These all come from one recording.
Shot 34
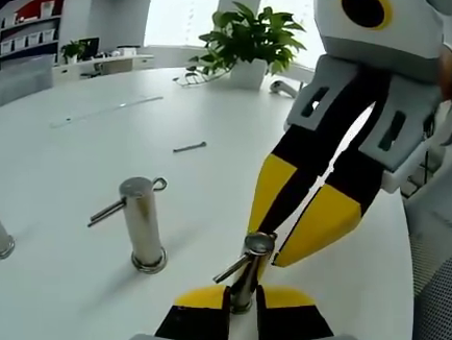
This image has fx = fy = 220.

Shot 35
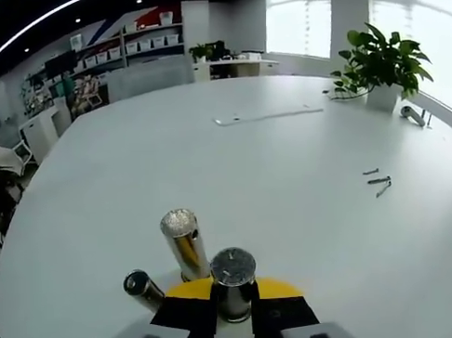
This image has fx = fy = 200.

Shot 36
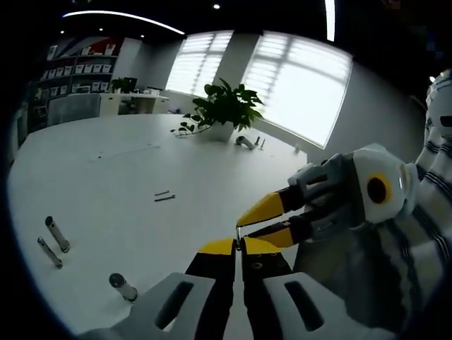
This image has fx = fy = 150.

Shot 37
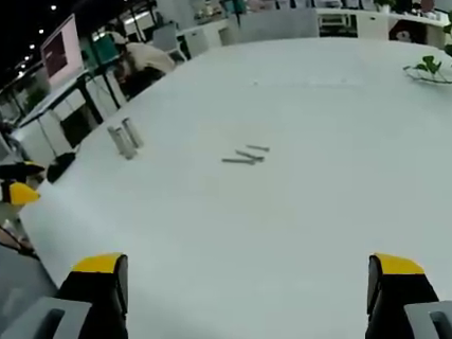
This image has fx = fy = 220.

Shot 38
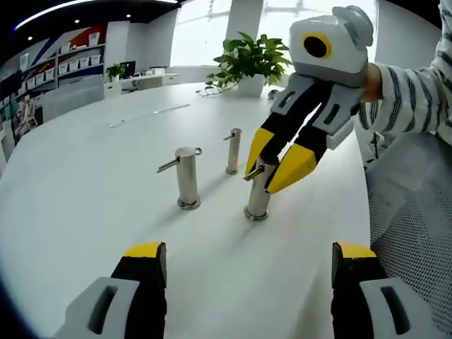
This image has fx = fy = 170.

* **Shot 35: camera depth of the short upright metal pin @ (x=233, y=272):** 8.2 cm
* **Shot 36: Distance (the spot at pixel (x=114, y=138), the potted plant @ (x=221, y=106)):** 56.9 cm
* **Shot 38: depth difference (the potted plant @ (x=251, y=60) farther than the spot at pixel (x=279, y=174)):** 57.8 cm
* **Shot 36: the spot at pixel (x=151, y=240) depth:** 20.7 cm
